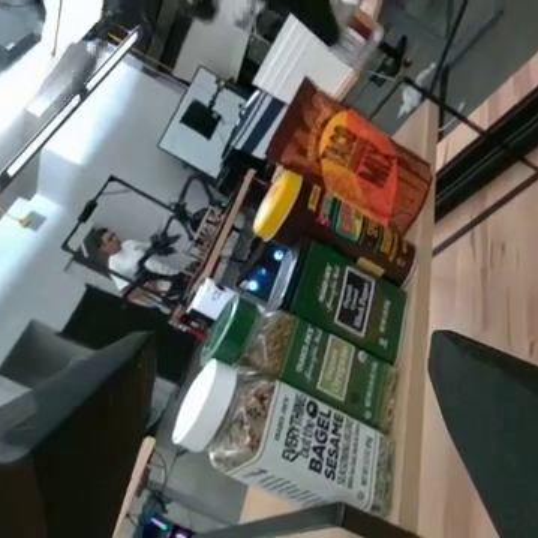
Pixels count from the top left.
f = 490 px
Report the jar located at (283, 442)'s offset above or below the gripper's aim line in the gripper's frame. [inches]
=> Down by 3.8 inches.
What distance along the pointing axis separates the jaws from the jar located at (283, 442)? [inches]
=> Roughly 3.5 inches.
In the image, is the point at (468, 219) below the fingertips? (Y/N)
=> N.
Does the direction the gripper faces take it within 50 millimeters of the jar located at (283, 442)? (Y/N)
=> N.
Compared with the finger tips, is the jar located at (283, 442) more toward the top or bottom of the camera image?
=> Bottom.
